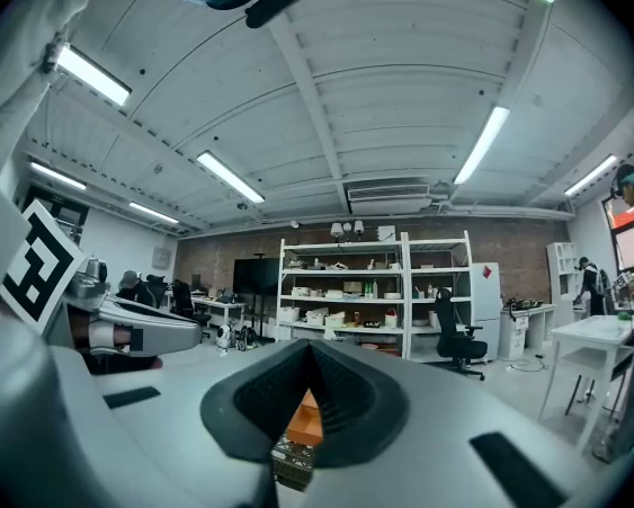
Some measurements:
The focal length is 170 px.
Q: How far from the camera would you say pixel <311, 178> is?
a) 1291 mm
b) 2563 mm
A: b) 2563 mm
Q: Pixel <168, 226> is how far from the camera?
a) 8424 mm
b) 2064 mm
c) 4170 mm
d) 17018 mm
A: c) 4170 mm
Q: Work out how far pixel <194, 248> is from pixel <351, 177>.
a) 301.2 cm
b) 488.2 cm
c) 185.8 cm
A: b) 488.2 cm
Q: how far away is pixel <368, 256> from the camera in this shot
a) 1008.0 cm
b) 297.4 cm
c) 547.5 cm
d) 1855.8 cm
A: b) 297.4 cm
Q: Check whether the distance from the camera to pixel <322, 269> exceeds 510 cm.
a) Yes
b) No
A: b) No
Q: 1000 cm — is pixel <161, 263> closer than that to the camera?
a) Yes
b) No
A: a) Yes
